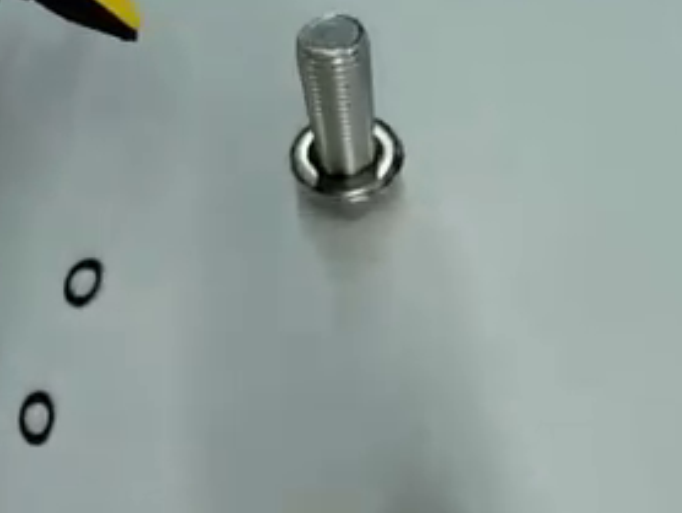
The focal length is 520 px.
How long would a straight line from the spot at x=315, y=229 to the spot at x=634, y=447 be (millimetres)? ~125 millimetres
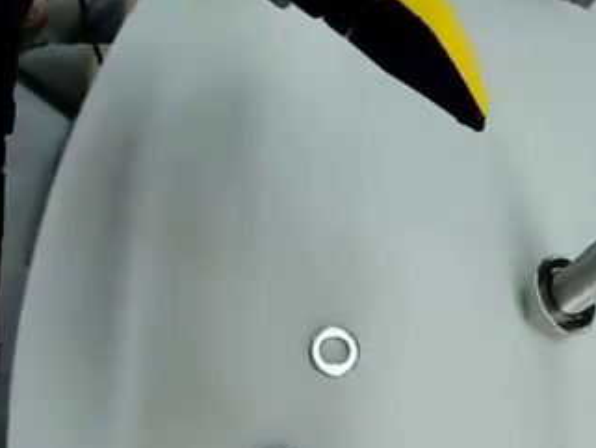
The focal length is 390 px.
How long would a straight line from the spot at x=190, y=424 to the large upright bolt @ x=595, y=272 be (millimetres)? ~163 millimetres
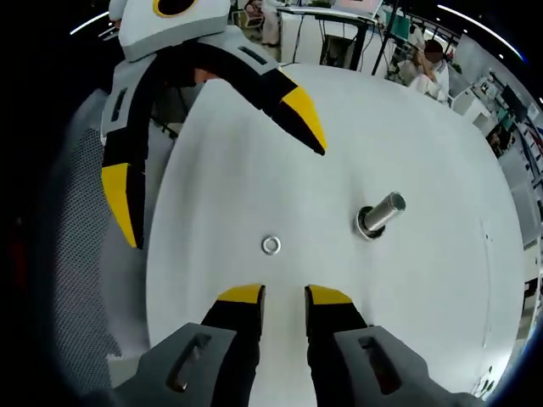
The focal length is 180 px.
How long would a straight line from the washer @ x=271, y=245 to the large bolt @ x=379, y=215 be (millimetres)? ~106 millimetres
